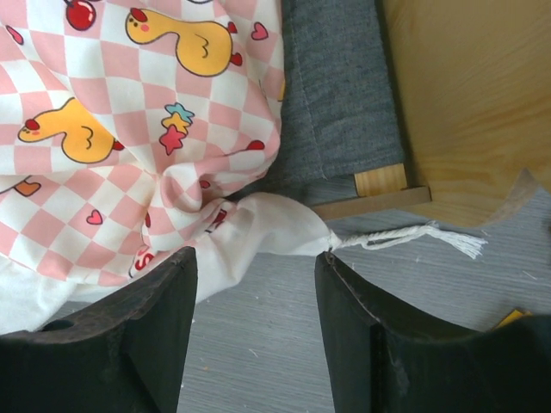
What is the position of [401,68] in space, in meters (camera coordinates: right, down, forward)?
(0.073, -0.081, 0.220)

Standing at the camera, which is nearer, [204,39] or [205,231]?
[204,39]

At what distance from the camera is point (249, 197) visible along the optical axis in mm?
223

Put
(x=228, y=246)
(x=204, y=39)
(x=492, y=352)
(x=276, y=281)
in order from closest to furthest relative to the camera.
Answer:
(x=492, y=352)
(x=204, y=39)
(x=228, y=246)
(x=276, y=281)

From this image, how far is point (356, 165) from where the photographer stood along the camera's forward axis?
232 millimetres

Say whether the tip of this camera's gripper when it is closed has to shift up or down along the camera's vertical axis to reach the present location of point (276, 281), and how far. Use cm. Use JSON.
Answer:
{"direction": "down", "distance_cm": 4.6}

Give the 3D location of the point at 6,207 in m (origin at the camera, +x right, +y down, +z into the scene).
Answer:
(-0.135, 0.001, 0.180)

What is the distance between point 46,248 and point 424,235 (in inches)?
10.64

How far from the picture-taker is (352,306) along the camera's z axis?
88 millimetres

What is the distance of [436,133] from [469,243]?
0.152 metres

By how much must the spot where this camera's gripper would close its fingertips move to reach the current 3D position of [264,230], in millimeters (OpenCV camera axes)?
(2, -6, 66)

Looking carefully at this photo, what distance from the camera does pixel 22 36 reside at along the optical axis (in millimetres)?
153

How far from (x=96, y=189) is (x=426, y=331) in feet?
0.620

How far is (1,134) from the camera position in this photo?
0.570 ft

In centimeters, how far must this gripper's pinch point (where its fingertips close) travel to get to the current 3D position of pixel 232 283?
7.8

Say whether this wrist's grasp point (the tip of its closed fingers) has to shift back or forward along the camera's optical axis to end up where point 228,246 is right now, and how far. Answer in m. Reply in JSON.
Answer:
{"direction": "forward", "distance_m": 0.067}

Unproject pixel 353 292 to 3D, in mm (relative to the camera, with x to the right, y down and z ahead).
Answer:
(20, 22, 96)

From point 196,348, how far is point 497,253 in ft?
0.883

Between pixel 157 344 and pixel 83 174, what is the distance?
145 millimetres

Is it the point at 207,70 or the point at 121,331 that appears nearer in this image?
the point at 121,331

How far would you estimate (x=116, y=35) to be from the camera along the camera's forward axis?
150 mm

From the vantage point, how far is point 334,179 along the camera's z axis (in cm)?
25.9

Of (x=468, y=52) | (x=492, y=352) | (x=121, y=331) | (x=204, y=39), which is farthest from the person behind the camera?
(x=204, y=39)

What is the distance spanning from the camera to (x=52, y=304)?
0.205 metres

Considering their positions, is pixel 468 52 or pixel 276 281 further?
pixel 276 281

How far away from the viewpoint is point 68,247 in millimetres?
195

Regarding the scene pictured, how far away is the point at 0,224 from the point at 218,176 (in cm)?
11.2
